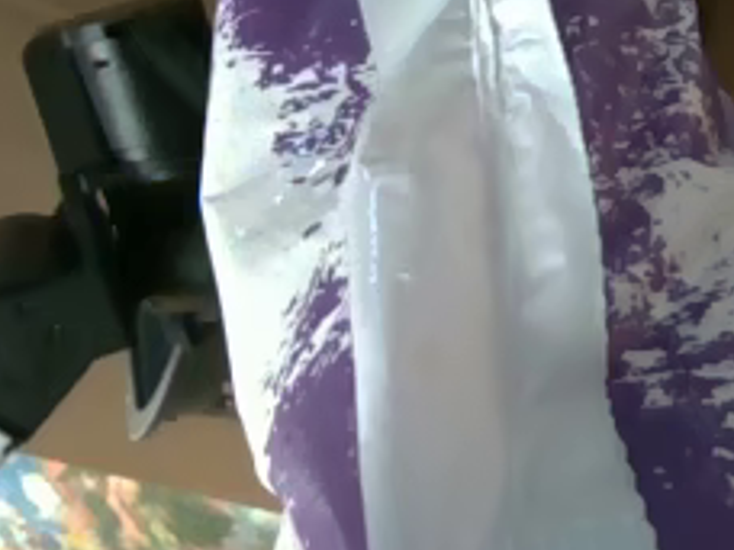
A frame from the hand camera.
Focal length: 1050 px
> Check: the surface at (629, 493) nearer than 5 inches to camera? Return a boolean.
true
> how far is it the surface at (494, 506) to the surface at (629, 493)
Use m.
0.010 meters
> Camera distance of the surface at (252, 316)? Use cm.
9.5 centimeters
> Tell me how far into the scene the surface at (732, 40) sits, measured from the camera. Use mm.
682 millimeters
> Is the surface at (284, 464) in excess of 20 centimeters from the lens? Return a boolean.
false
